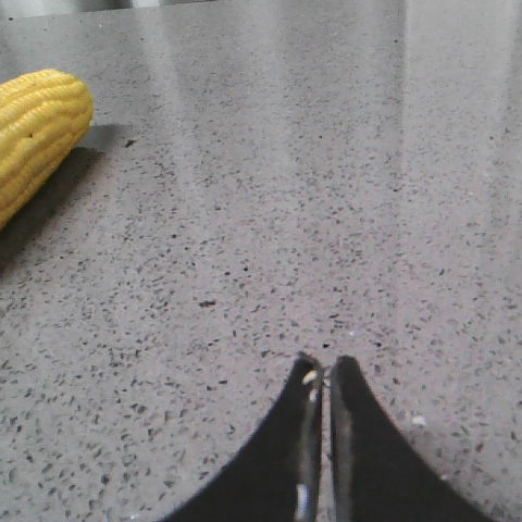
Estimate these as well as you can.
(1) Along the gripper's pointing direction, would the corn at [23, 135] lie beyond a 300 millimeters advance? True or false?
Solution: false
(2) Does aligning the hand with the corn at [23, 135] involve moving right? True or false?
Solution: false
